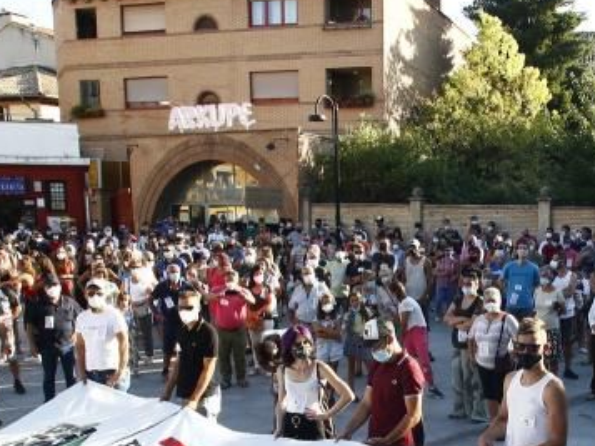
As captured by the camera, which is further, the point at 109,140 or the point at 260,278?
the point at 109,140

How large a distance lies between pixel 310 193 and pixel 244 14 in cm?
966

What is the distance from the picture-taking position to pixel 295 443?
17.2 ft

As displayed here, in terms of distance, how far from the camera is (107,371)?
31.1 ft

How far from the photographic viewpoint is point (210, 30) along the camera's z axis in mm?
39088

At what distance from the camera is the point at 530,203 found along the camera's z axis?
27928 millimetres

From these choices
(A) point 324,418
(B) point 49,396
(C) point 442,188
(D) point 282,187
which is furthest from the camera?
(D) point 282,187

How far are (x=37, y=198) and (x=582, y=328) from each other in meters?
28.8

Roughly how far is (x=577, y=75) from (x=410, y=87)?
8211mm

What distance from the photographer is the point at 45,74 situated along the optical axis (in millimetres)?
56694

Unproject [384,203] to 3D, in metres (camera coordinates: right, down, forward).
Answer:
(3.44, -0.73, 30.96)

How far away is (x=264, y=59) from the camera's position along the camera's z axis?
38004 mm

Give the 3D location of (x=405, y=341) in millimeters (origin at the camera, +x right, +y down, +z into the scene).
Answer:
(1228, 1349, 8844)

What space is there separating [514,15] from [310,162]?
13.4 meters

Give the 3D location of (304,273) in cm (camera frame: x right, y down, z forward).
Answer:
(15, 81, 1257)

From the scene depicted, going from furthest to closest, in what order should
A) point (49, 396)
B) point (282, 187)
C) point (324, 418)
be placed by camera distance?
point (282, 187), point (49, 396), point (324, 418)

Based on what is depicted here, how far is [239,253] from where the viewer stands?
19634 millimetres

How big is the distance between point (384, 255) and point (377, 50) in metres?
21.5

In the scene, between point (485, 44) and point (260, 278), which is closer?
point (260, 278)

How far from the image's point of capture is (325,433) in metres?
6.83

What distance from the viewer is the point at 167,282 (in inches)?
499

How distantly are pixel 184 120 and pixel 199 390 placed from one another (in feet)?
99.4

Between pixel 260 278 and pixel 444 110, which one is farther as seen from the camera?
pixel 444 110
